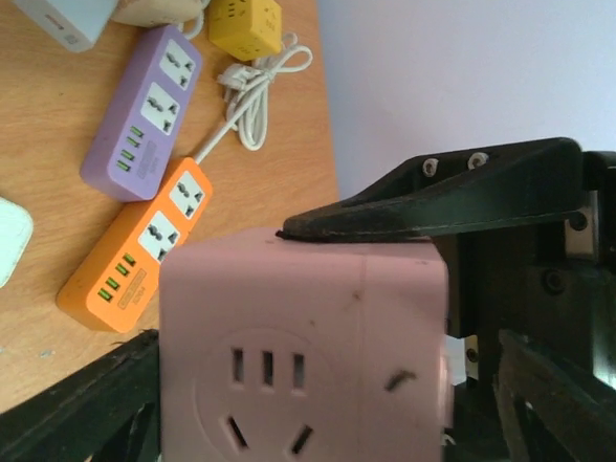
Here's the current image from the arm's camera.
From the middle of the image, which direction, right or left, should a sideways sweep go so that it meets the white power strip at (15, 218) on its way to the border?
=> left
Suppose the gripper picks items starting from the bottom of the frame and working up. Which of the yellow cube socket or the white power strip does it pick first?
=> the white power strip
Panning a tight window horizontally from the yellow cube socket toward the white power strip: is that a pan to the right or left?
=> left
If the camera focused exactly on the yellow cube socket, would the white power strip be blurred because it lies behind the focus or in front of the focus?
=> in front of the focus
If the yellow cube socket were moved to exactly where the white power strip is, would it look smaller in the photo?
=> no
